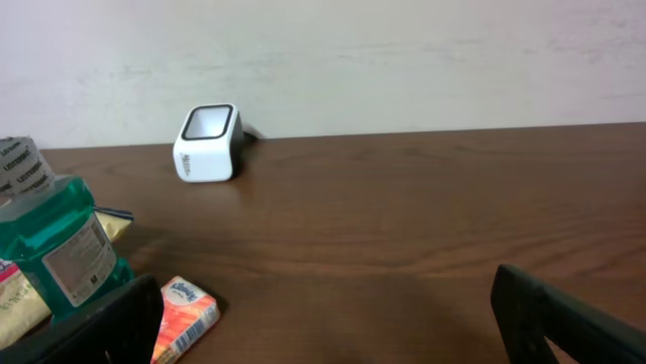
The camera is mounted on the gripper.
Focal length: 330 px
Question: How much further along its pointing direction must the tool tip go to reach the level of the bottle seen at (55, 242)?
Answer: Around 12.9 cm to go.

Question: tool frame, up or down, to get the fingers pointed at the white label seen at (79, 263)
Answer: It's down.

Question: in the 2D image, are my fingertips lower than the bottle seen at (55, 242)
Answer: Yes.

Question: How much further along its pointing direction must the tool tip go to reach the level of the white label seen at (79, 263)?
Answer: Around 13.8 cm to go.

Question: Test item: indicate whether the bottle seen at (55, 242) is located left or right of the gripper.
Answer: That's left.

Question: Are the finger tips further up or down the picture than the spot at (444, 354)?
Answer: In the picture, the finger tips appear further up.

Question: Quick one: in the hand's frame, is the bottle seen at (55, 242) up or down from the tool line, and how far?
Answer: Shift 7.2 cm down.

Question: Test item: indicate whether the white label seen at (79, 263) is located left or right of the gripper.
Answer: My answer: left.

